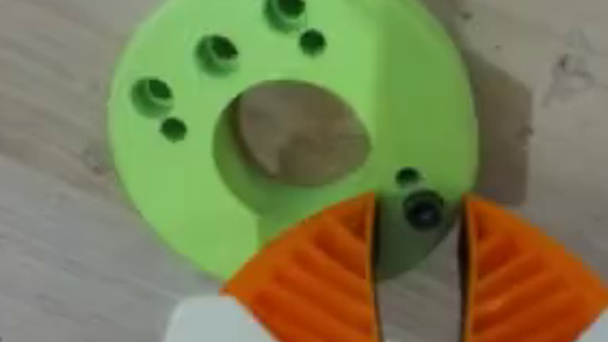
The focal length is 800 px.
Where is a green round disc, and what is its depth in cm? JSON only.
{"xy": [293, 16], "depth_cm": 18.5}
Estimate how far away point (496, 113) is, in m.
0.20
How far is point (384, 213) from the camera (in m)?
0.20
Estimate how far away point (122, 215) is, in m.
0.22
